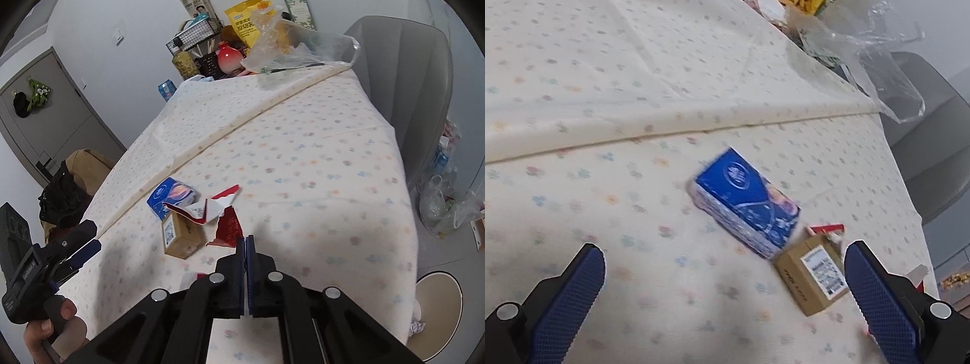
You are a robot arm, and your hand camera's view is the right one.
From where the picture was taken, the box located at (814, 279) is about 19 centimetres away.
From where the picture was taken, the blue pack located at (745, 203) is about 21 centimetres away.
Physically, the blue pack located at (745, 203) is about 7 centimetres in length.
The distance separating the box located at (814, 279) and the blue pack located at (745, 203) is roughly 7 centimetres.
